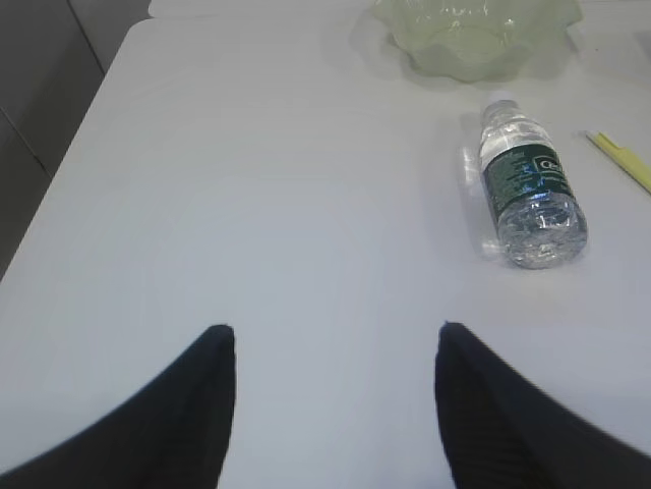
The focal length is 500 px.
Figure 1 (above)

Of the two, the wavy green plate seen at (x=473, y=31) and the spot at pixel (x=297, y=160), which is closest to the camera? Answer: spot at pixel (x=297, y=160)
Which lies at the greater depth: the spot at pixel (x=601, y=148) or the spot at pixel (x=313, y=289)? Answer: spot at pixel (x=601, y=148)
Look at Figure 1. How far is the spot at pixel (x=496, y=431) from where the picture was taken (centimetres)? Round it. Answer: 8
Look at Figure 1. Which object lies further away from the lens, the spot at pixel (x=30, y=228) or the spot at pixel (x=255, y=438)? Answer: spot at pixel (x=30, y=228)
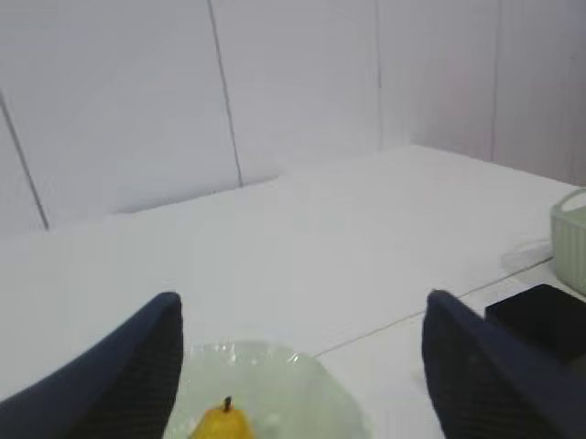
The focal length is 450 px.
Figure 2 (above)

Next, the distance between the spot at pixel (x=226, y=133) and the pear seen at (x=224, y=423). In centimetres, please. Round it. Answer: 76
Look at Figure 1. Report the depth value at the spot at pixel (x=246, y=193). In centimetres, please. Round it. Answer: 47
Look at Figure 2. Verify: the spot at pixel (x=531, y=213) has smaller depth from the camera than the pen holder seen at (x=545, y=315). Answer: No
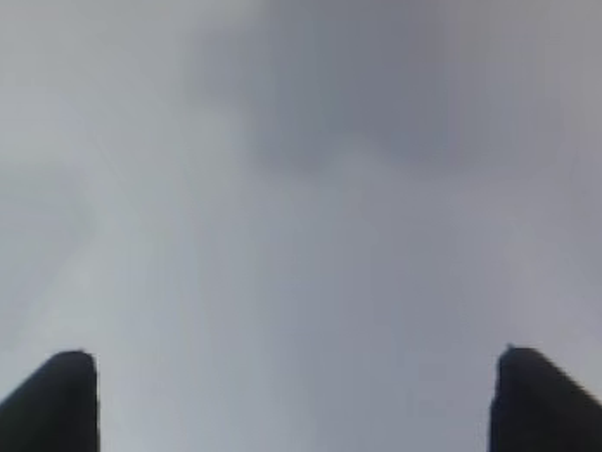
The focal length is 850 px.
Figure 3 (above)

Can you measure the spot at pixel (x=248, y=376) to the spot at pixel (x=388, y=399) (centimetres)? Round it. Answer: 4
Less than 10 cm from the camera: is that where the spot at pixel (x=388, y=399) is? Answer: No
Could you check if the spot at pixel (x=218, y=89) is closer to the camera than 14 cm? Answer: No
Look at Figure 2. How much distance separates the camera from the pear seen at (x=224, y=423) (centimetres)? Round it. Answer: 31
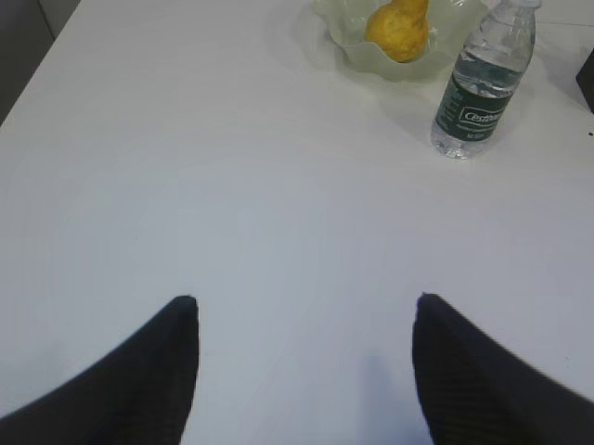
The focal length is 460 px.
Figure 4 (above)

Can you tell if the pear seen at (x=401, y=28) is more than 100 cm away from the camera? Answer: No
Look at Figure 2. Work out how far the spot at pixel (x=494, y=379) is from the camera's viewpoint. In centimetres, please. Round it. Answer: 8
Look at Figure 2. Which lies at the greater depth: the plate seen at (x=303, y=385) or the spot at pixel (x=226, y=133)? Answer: spot at pixel (x=226, y=133)
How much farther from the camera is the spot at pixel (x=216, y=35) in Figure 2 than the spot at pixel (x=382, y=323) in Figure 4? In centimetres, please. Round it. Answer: 60
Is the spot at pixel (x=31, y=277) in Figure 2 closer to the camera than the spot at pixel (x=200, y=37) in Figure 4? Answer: No
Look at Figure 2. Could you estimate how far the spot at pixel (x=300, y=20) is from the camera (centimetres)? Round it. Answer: 100
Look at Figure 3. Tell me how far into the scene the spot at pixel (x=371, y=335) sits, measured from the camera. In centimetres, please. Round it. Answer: 24
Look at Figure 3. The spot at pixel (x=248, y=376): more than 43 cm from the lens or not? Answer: No
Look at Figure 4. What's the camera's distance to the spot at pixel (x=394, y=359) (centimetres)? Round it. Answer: 32
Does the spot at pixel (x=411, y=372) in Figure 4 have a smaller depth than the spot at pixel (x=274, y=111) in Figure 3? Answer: No
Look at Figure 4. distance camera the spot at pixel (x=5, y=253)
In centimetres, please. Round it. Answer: 34
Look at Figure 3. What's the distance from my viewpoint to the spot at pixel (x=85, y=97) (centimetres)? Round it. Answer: 23
